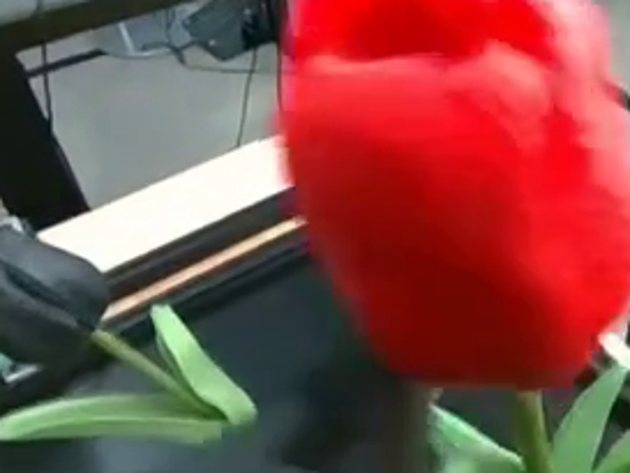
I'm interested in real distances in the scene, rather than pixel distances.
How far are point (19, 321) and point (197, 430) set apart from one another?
0.078 meters

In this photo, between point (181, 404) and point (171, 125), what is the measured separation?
7.425 ft

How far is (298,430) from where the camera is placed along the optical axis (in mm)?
68

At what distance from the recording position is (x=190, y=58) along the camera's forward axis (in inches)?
109.71

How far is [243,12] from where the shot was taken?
2.946 m

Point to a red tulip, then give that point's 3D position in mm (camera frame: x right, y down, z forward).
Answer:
(458, 194), at (14, -4, 71)

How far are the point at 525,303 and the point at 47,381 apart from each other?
58.6 centimetres

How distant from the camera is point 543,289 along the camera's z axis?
0.073m

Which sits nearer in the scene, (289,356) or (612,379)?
(612,379)

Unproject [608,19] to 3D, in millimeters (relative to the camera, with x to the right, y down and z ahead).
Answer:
(1080, -810, 2597)

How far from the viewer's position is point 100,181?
7.562 ft

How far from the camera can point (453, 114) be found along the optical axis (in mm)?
70

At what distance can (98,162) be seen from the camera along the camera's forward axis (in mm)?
2379

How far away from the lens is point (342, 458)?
0.207 ft

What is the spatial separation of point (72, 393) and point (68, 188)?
1.248 feet

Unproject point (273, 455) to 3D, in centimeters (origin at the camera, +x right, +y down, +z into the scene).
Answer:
(-0.3, 1.8, 6.4)

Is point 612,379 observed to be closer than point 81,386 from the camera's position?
Yes

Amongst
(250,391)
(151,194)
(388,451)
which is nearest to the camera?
(388,451)
